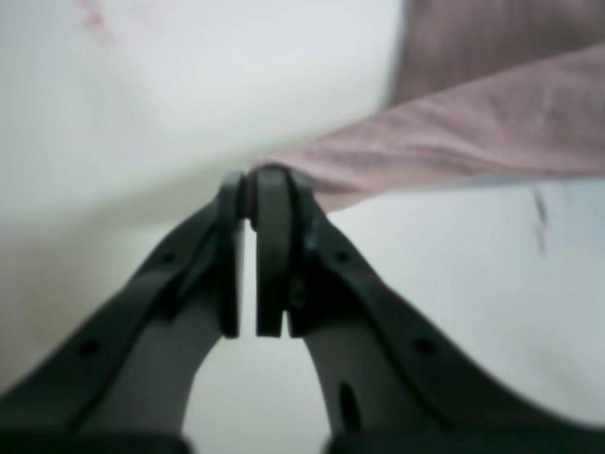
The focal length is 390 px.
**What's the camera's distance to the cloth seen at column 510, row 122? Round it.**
Around 19 cm.

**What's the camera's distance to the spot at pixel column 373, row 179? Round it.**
Around 21 cm.

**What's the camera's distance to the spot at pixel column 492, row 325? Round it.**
Around 19 cm.

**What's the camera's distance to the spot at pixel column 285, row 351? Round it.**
Around 23 cm.

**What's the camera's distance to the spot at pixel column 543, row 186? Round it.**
Around 19 cm.

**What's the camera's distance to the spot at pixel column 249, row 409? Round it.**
Around 23 cm.

